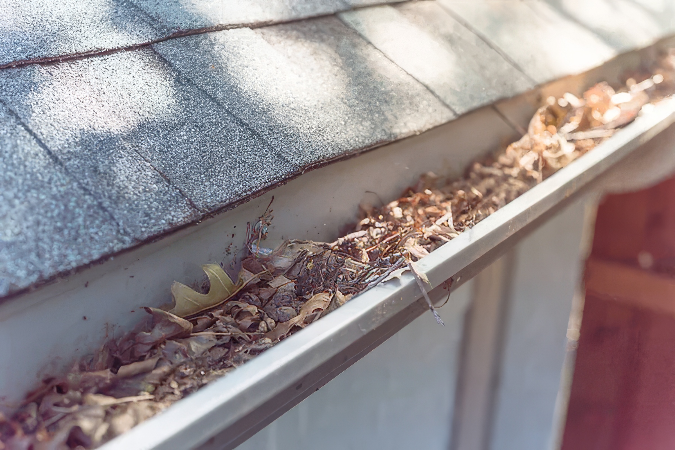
Estimate depth: the dry brown leaf at column 203, row 300.
[A] 63.3 cm [B] 89.0 cm [C] 125.0 cm
Answer:
[A]
How far should the jaws open to grab the small stick in gutter at column 424, row 291? Report lengths in cm.
Answer:
0.4 cm
